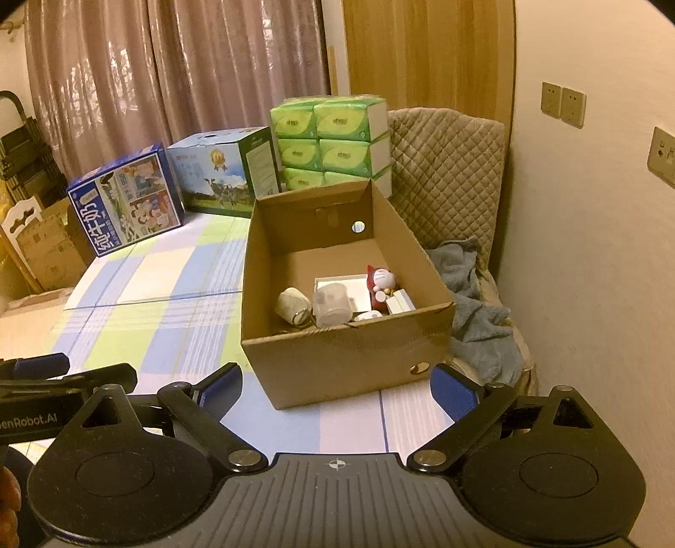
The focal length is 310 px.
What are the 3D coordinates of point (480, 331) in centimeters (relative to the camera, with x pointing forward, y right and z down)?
(75.8, 37.0, 10.4)

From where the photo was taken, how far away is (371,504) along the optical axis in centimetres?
4.5

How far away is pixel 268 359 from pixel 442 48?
85.7cm

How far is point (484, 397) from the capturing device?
8.6 centimetres

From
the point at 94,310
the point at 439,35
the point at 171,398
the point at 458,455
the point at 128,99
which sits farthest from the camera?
the point at 128,99

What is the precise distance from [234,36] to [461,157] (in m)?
1.26

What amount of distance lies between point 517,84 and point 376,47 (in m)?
0.43

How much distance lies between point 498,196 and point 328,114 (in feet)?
1.87

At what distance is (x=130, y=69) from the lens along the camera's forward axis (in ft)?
3.57

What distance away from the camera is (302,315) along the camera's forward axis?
445 millimetres

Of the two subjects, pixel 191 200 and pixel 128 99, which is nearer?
pixel 191 200

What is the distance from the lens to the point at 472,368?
0.70 metres

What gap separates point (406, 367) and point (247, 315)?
0.18 meters

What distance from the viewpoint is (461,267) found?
0.87 metres

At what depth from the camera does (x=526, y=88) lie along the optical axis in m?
0.64

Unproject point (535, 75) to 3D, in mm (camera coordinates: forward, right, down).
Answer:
(572, 533, -582)

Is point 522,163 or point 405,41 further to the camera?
point 522,163

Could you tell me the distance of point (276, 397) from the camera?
0.34 meters

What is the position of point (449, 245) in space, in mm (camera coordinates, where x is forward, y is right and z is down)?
(898, 334, -139)

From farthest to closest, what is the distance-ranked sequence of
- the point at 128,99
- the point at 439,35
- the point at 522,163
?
the point at 128,99, the point at 522,163, the point at 439,35

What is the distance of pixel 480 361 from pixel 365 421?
1.592 ft

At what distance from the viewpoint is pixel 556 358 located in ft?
2.41

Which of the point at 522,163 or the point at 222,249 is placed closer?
the point at 222,249
